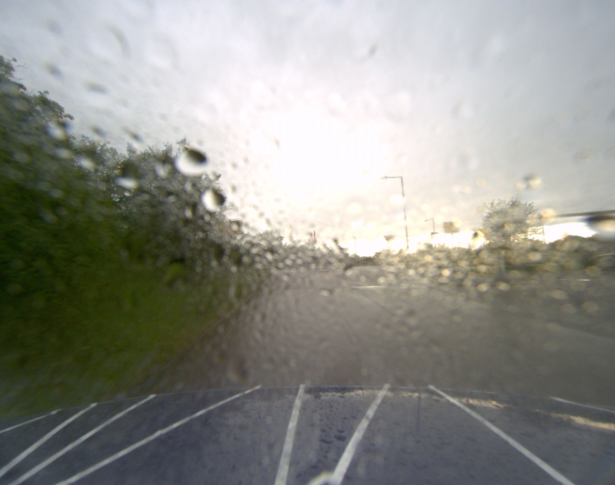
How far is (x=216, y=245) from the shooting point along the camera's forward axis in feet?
41.7

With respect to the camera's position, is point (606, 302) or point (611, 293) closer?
point (606, 302)

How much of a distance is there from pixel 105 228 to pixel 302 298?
6.76m

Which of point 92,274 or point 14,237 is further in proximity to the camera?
point 92,274

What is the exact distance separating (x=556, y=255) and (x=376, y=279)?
24.3 metres

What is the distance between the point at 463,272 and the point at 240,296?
43.8ft

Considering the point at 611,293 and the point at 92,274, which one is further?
the point at 611,293

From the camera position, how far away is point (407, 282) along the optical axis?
12860 mm

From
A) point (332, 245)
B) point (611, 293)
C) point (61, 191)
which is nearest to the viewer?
point (61, 191)

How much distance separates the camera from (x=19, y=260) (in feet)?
9.15

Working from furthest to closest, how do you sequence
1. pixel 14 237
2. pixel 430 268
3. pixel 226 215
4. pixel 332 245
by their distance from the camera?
pixel 332 245 → pixel 430 268 → pixel 226 215 → pixel 14 237

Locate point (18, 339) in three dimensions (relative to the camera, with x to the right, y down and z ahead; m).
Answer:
(-2.86, 0.97, 2.38)

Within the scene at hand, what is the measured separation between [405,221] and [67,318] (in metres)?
23.3

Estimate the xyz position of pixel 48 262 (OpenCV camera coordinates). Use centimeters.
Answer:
(-257, 20, 244)

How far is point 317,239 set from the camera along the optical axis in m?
45.4

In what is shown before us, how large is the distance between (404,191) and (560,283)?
14988 millimetres

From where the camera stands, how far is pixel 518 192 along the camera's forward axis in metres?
26.4

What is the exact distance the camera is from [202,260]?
11073 mm

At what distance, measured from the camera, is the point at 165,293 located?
8.38 meters

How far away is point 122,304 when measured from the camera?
216 inches

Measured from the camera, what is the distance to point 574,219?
8575 mm

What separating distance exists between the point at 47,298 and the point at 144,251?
3.89m

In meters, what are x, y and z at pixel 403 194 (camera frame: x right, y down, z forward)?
(8.67, -4.30, 23.04)
